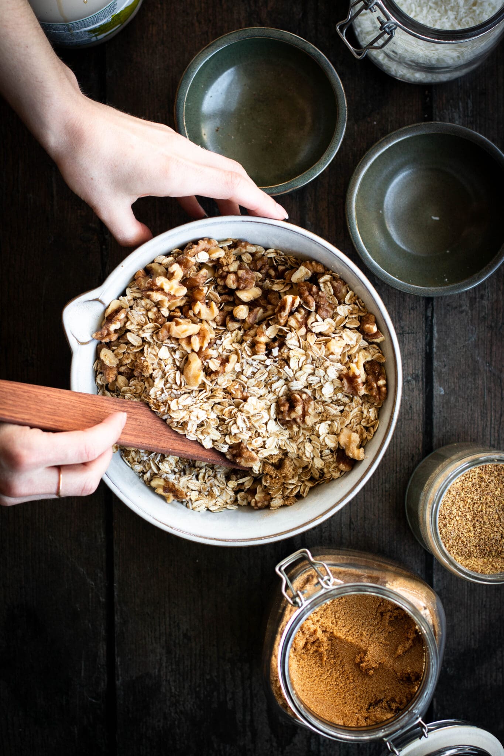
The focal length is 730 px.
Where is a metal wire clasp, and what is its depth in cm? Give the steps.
Location: (288, 584)
Edge pixels: (282, 584), (326, 565)
Size in the image = √((326 - 282)² + (584 - 565)²) = 48 px
Real size ≈ 3.5 cm
Distance from the camera = focal length × real size / size in the image = 730 × 3.5 / 48 = 53.2 cm
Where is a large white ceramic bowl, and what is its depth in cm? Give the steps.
Location: (242, 517)
Edge pixels: (194, 222), (271, 540)
Size in the image = √((271 - 194)² + (540 - 222)²) = 327 px
Real size ≈ 23.2 cm
Distance from the camera = focal length × real size / size in the image = 730 × 23.2 / 327 = 51.8 cm
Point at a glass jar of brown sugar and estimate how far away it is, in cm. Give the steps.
Location: (352, 645)
Edge pixels: (320, 548), (390, 746)
Size in the image = √((390 - 320)² + (746 - 548)²) = 210 px
Real size ≈ 15.9 cm
Distance from the camera = focal length × real size / size in the image = 730 × 15.9 / 210 = 55.3 cm
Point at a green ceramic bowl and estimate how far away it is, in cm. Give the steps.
Location: (264, 105)
Edge pixels: (190, 63), (337, 149)
Size in the image = √((337 - 190)² + (149 - 63)²) = 170 px
Real size ≈ 13.6 cm
Distance from the camera = focal length × real size / size in the image = 730 × 13.6 / 170 = 58.4 cm
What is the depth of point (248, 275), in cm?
52.2
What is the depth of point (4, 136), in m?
0.597
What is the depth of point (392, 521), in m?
0.606
